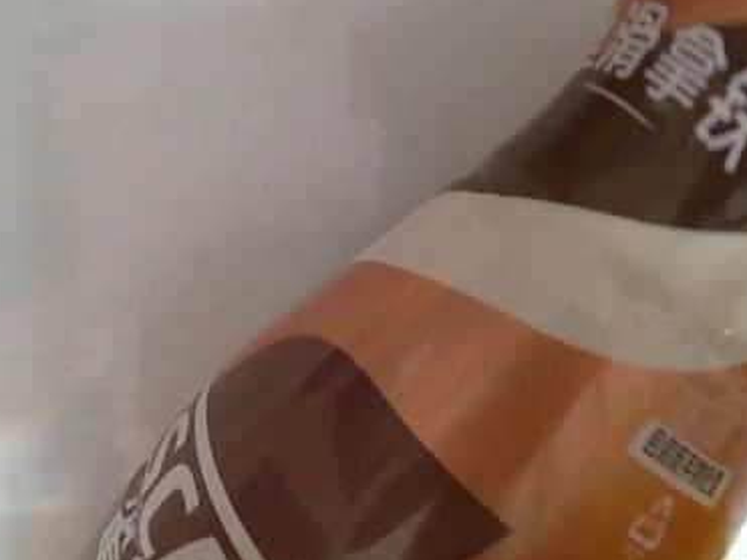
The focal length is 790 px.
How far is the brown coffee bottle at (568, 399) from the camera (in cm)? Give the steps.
Physical size ≈ 4.3 cm
Edge pixels: (362, 256), (742, 521)
Size in the image = √((742 - 362)² + (521 - 256)²) = 463 px
Distance = focal length · physical size / size in the image = 790 · 4.3 / 463 = 7.3 cm
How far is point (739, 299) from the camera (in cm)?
6.6
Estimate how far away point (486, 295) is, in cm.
7.0
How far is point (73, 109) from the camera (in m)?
0.110
